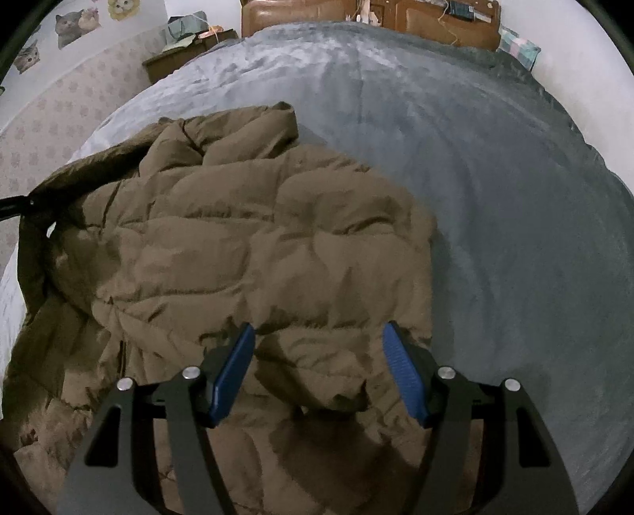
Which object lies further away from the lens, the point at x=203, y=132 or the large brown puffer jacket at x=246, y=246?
the point at x=203, y=132
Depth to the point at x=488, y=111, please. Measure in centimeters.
38.7cm
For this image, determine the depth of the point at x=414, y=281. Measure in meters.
0.129m
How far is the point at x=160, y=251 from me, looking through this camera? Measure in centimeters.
12.9cm
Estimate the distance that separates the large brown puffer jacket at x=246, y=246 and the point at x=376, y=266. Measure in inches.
2.9in
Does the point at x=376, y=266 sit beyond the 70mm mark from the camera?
yep
